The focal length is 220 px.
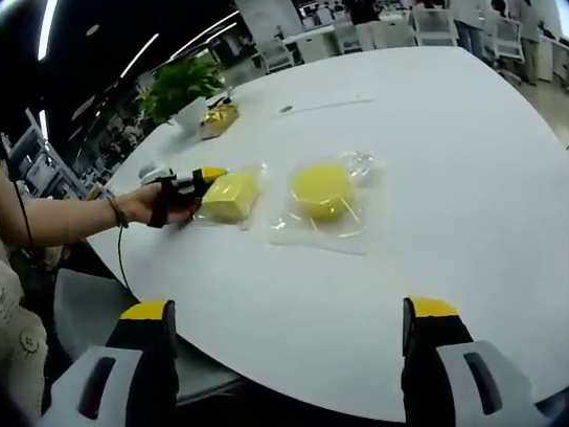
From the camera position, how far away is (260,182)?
1.348 ft

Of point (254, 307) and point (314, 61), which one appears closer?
point (254, 307)

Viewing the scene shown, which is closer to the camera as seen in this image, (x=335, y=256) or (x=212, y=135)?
(x=335, y=256)

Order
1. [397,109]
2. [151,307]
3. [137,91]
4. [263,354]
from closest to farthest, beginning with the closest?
[151,307]
[263,354]
[397,109]
[137,91]

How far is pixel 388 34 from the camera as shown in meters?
1.847

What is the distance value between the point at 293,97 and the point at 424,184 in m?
0.546

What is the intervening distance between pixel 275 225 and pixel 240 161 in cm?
24.3

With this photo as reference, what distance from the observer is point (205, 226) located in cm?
39.7

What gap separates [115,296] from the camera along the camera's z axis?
35.9 centimetres

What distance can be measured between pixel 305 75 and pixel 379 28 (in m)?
2.215

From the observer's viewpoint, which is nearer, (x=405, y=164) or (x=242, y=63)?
(x=405, y=164)

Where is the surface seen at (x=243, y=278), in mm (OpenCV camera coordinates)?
(-56, 89, 288)

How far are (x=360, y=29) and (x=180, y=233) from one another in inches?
114.81

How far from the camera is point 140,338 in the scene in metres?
0.061

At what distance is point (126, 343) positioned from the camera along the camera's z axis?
56 millimetres

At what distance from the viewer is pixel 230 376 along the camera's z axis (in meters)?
0.202

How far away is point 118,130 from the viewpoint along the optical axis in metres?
4.114

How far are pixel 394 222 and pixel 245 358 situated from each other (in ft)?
0.788

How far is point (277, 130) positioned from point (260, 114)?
18.4 cm

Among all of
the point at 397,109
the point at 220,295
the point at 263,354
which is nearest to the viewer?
the point at 263,354

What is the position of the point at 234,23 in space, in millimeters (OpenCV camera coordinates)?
(-1220, -4509, 3718)

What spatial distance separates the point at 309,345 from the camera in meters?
0.199

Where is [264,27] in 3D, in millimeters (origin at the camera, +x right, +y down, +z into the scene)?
(-502, -4310, 3784)
